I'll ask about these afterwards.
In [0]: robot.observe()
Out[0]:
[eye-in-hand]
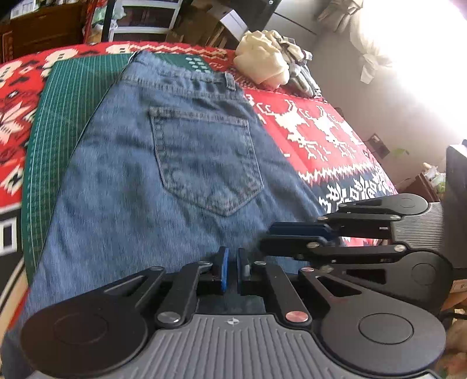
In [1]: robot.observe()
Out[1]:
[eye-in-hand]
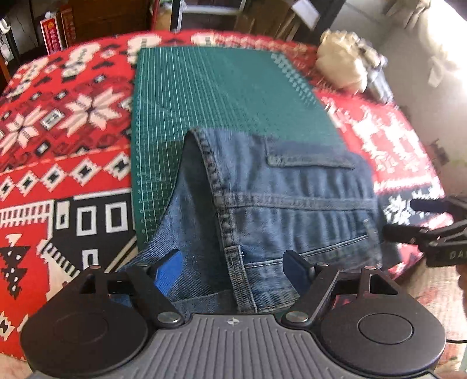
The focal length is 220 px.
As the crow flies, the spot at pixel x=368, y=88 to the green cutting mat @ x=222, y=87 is 14.6 in.
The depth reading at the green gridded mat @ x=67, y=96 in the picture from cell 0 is 7.7 in.
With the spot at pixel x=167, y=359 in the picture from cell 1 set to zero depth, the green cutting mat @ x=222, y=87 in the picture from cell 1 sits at 9.8 in.
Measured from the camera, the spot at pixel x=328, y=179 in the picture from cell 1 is 8.9 in away.
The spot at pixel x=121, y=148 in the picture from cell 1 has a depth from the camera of 8.6 in.
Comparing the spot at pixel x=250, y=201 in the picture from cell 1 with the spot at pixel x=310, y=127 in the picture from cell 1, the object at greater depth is the spot at pixel x=310, y=127 in the picture from cell 1.
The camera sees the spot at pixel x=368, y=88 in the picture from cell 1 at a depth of 15.5 in.
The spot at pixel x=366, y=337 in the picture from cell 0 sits 1.8 in from the camera.
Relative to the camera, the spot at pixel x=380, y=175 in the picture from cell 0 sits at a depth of 16.3 in.
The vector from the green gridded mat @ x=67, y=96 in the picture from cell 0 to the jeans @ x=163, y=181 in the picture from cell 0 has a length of 7.9 in.
